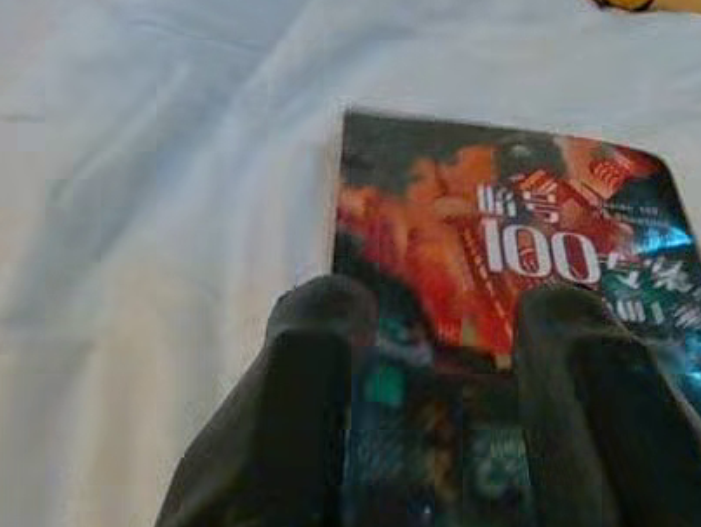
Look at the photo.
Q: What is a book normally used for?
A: A book is normally used for reading.
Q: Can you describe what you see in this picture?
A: Two dark gripper fingers are in front of a glossy, book-like item with a red and black cover marked 100, which lies on a pale, wrinkled cloth.
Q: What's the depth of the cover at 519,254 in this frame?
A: 257 mm
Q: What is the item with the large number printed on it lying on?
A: It is lying on a pale, wrinkled cloth.
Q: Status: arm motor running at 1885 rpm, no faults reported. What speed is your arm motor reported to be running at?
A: My arm motor is reported to be running at 1885 rpm.
